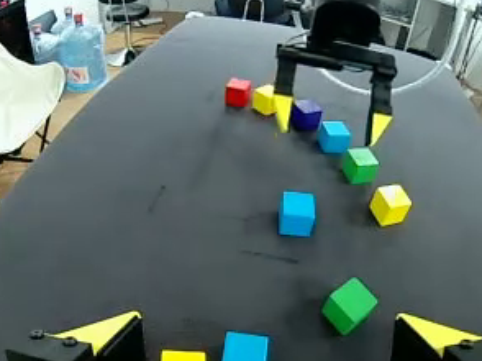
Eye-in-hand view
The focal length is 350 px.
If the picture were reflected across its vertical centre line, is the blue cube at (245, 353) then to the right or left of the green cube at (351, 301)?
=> right
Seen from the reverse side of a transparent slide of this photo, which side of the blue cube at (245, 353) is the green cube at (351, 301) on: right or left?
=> left
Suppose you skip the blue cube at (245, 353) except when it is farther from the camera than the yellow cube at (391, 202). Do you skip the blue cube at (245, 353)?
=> yes
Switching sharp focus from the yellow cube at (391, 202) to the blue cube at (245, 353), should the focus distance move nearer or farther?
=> nearer
